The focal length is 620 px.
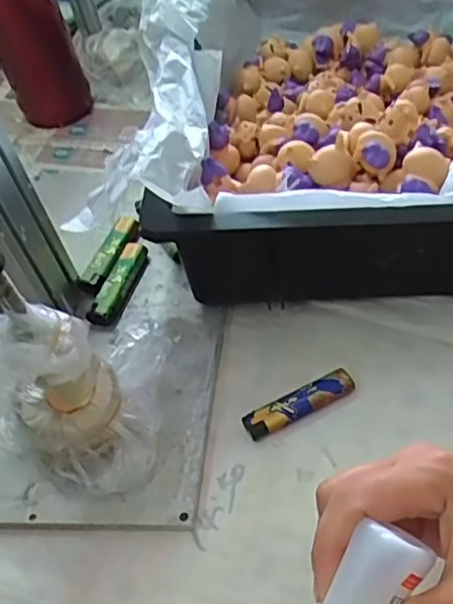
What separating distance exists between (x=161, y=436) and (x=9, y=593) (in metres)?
0.130

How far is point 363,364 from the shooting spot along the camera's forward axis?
43.6cm

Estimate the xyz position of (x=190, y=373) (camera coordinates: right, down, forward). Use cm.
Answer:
(-2.5, 5.2, 44.7)

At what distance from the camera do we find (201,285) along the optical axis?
47.0 cm

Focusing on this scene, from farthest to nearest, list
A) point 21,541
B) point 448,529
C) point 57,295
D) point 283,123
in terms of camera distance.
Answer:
1. point 283,123
2. point 57,295
3. point 21,541
4. point 448,529

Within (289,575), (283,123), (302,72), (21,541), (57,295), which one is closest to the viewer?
(289,575)

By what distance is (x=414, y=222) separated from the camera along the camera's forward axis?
1.286 ft

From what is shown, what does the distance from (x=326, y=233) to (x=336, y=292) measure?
7.6cm

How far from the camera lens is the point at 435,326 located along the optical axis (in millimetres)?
446

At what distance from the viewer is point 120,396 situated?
400mm

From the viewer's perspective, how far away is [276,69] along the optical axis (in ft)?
2.157

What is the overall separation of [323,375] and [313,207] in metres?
0.114

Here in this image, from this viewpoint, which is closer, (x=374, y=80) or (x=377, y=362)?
(x=377, y=362)

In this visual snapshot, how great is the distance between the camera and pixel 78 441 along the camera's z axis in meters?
0.386

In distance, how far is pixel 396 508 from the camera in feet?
0.773

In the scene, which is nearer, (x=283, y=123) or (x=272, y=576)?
(x=272, y=576)

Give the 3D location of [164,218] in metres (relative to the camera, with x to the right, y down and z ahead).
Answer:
(-0.038, -0.051, 0.413)

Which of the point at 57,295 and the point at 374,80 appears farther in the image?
the point at 374,80

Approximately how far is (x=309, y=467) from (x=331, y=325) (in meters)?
0.122

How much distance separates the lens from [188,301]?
0.493 metres

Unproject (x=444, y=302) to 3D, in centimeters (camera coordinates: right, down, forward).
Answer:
(16.4, 0.0, 45.5)

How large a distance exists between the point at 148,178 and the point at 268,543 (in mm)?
224

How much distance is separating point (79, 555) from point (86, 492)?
3.8 centimetres
